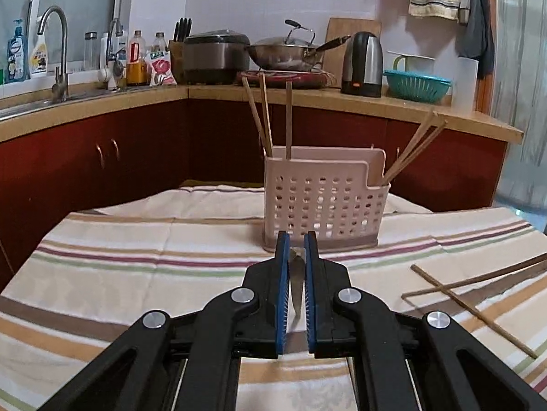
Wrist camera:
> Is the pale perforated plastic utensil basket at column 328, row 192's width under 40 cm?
yes
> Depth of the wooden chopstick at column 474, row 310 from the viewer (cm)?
around 28.3 cm
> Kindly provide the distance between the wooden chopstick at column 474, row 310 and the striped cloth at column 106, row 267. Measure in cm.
around 50.5 cm
